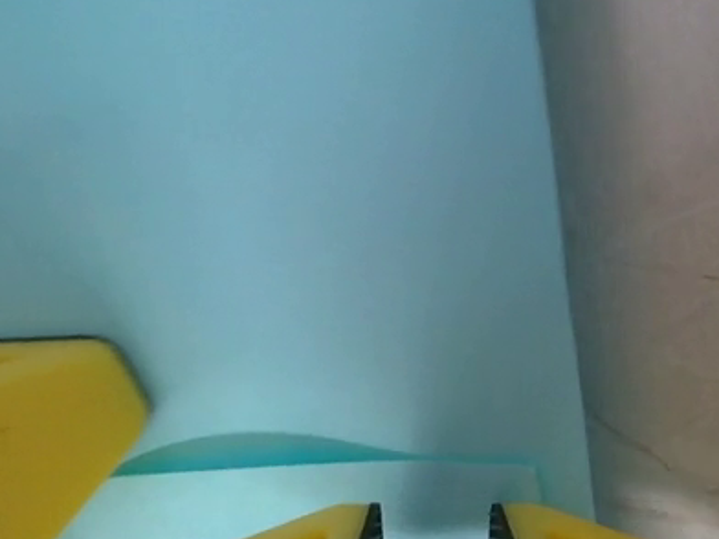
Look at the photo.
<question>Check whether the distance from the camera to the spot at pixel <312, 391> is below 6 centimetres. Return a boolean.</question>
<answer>false</answer>
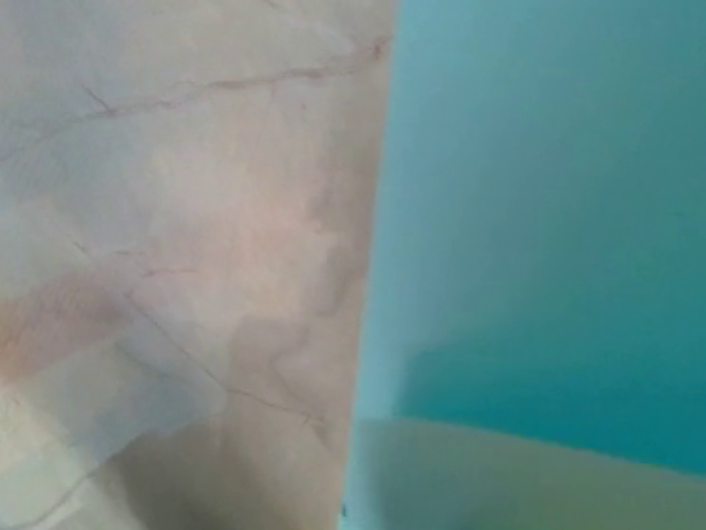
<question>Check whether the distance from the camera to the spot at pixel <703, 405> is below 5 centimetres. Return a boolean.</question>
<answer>false</answer>
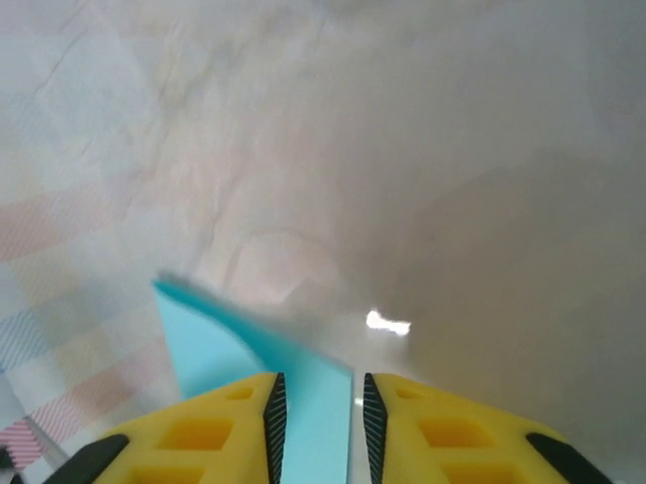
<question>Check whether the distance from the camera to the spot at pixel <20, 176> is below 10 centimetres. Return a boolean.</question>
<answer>false</answer>
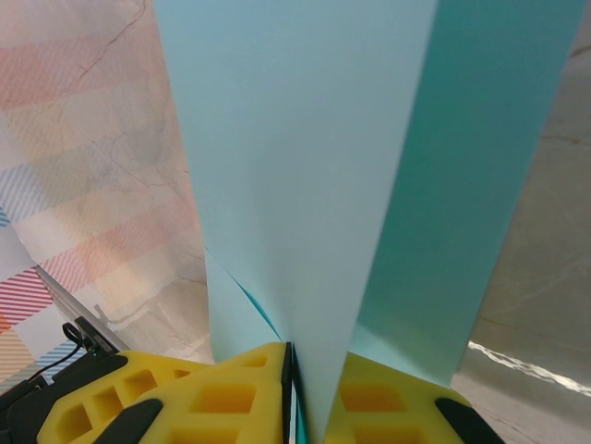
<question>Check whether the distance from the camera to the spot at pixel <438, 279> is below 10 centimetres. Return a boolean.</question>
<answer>true</answer>
